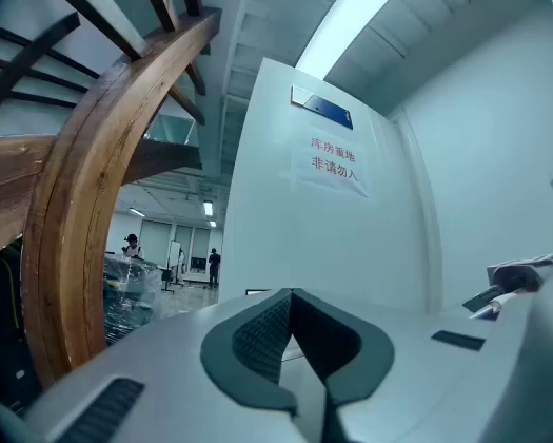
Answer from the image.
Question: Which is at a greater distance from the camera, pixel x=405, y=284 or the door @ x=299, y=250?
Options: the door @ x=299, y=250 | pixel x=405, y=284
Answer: pixel x=405, y=284

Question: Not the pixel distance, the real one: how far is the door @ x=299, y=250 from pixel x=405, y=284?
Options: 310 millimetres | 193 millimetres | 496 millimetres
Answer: 496 millimetres

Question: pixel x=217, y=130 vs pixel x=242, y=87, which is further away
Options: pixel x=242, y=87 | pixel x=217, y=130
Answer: pixel x=217, y=130

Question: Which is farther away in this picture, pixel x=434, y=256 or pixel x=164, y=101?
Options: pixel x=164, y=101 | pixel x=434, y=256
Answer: pixel x=164, y=101

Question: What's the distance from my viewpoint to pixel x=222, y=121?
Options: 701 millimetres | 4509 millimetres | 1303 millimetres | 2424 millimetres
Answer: 1303 millimetres

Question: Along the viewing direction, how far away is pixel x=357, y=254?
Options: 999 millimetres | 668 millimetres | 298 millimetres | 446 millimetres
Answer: 446 millimetres

